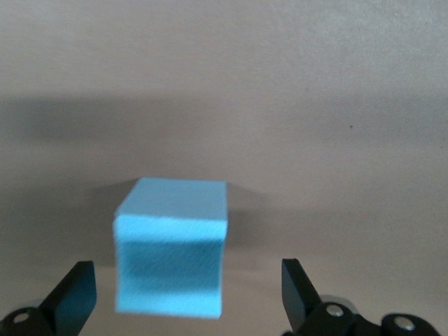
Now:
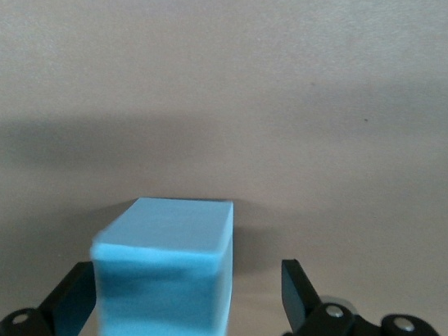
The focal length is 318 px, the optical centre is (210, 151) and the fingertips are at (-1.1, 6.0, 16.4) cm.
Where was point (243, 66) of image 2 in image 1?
[245, 68]
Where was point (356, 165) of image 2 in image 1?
[339, 166]
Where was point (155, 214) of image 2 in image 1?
[161, 190]
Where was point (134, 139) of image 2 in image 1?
[141, 124]
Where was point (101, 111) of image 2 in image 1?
[112, 95]
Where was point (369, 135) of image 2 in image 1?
[353, 140]
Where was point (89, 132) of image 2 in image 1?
[99, 114]
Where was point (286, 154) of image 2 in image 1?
[276, 150]
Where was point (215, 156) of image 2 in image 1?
[213, 145]
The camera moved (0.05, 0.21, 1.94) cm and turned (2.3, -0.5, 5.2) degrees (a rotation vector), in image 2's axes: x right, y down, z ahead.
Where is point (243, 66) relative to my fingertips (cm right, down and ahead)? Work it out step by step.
Match in image 1: (245, 68)
Lens distortion: small
Without the rotation = (245, 68) rotated by (-2.3, 0.5, -5.2) degrees = (240, 78)
Disparity in y = 78 - 66 = 12 px
Pixels from centre = 78 - 151 = -73 px
Depth = (focal length * move down - pixels from centre * move ahead) / disparity = (318 * 0.21 - (-73) * 1.94) / 12 = (66.78 - (-141.62)) / 12 = 208.4 / 12 = 17.4 cm
Right of the camera = (x - centre x) * depth / focal length = (243 - 210) * 17.4 / 318 = 1.8 cm
Down from the camera = (y - centre y) * depth / focal length = (66 - 151) * 17.4 / 318 = -4.7 cm
From the fingertips = (right, down, depth) - fingertips = (1.8, -4.7, 17.4) - (-1.1, 6.0, 16.4) = (2.9, -10.7, 1.0) cm
Between the fingers? no
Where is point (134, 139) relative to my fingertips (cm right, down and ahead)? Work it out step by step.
Match in image 1: (141, 124)
Lens distortion: small
Without the rotation = (141, 124) rotated by (-2.3, 0.5, -5.2) degrees = (142, 143)
Disparity in x = 142 - 134 = 8 px, too small to triangulate
Depth by eye ≈ 18.7 cm
Right of the camera = (x - centre x) * depth / focal length = (134 - 210) * 18.7 / 318 = -4.5 cm
Down from the camera = (y - centre y) * depth / focal length = (139 - 151) * 18.7 / 318 = -0.7 cm
From the fingertips = (right, down, depth) - fingertips = (-4.5, -0.7, 18.7) - (-1.1, 6.0, 16.4) = (-3.4, -6.7, 2.3) cm
Between the fingers? no
